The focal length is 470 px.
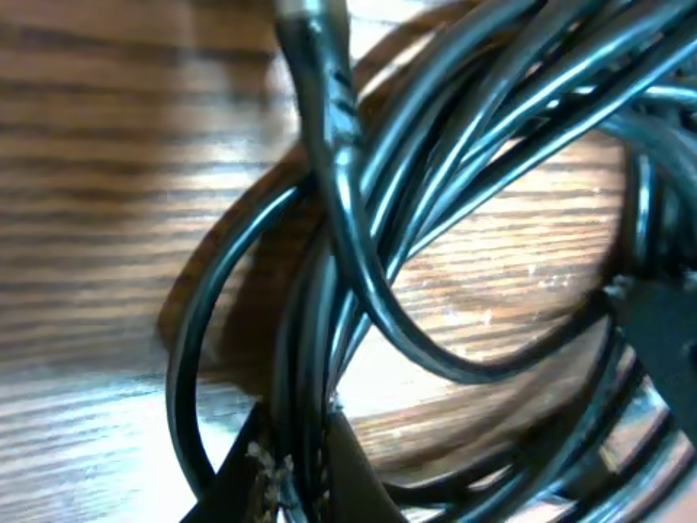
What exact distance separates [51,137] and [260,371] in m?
0.057

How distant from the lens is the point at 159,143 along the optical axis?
6.6 cm

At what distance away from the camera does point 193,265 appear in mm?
78

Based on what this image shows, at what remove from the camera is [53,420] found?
0.082m

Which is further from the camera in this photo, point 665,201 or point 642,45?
point 665,201

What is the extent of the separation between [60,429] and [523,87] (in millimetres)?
101

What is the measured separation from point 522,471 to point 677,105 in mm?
100

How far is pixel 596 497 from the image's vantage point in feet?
0.507

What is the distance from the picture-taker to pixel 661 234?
11.4 centimetres

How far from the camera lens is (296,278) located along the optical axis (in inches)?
3.27

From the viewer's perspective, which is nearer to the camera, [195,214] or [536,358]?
[195,214]

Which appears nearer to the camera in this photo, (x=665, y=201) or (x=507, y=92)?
(x=507, y=92)

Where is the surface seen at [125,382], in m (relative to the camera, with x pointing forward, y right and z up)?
(0.084, -0.041, -0.022)

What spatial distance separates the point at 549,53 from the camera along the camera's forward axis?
0.079m

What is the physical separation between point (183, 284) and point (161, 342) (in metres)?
0.013

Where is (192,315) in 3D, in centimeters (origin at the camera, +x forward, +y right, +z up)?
(8.0, -2.7, -0.9)

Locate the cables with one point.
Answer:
[353, 218]

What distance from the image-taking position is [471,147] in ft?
0.260
